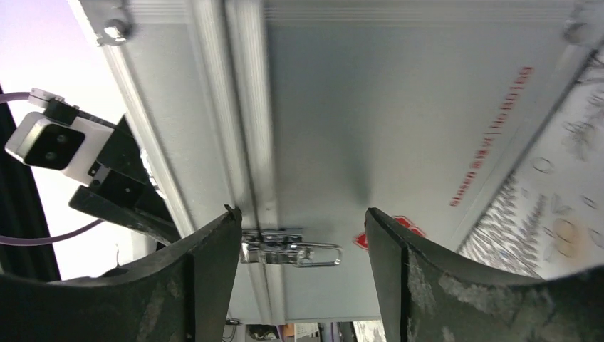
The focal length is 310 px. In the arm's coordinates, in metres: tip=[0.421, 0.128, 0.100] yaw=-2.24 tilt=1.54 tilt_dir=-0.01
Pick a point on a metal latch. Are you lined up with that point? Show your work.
Metal latch: at (276, 247)
Going straight down, the gripper lands at: (500, 210)
Offset right in the picture ≈ -0.028 m
Offset up in the picture ≈ -0.022 m
Picture right, in the arm's axes = (cos(yaw), sin(yaw)) = (cos(-2.24), sin(-2.24)) = (-0.620, -0.784)
Picture up, in the arm's axes = (-sin(yaw), cos(yaw)) = (0.784, -0.620)
Move = offset right × picture right + offset up × picture up = -0.028 × (-0.620, -0.784) + (-0.022) × (0.784, -0.620) = (0.000, 0.036) m
Target = tip + move = (0.421, 0.128) + (0.000, 0.036) = (0.421, 0.164) m
Distance to move = √(0.000² + 0.036²) = 0.036 m
Lined up (within 0.02 m)? 0.036 ≥ 0.02, so no
